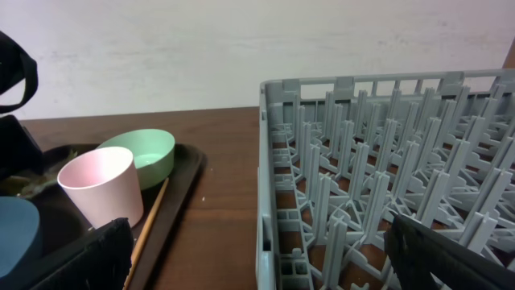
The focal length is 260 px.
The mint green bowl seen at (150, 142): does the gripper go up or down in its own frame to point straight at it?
Down

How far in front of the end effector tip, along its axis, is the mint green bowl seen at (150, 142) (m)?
0.323m

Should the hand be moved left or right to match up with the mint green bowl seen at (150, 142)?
Left

